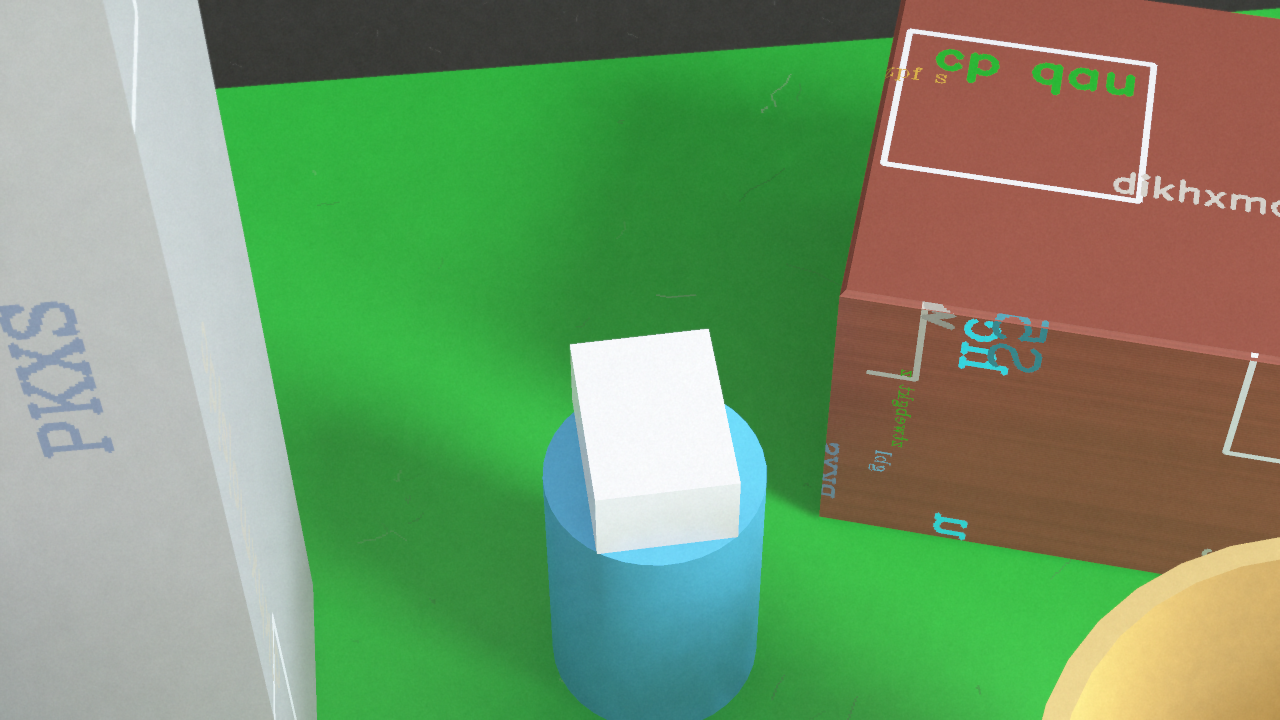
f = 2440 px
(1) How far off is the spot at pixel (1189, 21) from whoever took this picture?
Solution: roughly 37.7 centimetres
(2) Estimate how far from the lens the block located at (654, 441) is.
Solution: roughly 32.5 centimetres
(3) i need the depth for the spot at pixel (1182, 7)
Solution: roughly 37.9 centimetres
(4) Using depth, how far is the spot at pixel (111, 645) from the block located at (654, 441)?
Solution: roughly 8.0 centimetres
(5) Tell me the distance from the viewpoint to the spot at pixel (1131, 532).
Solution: roughly 37.1 centimetres
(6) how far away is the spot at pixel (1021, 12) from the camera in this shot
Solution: roughly 37.8 centimetres
